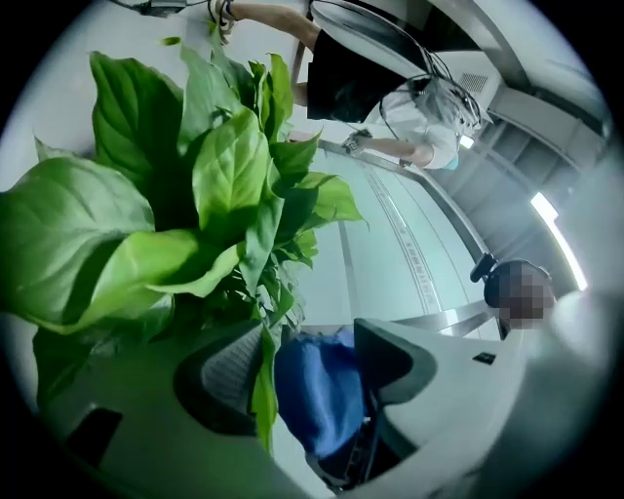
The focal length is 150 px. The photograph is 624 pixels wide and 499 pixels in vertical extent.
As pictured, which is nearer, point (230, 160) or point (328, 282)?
point (230, 160)

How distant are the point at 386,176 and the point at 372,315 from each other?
1.819m

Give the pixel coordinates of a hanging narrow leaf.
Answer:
(264,391)

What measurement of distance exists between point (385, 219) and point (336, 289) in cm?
77.7

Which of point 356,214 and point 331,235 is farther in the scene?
point 331,235

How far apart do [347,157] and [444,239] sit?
1.536 metres

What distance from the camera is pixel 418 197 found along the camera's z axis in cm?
165.2

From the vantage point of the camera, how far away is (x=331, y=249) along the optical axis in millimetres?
778

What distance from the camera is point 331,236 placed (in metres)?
0.839

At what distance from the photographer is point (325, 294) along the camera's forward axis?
0.624 m

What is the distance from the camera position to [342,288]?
26.07 inches

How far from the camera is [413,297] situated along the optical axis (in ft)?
2.396

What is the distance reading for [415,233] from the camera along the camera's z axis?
111.3 cm

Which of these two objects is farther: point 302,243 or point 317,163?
point 317,163

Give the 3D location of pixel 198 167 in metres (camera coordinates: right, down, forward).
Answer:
(-0.067, -0.049, 0.069)

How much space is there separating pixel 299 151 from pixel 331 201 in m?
0.068

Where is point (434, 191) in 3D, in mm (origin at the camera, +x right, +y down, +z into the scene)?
(1960, -925, 1861)

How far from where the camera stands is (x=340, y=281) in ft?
2.243
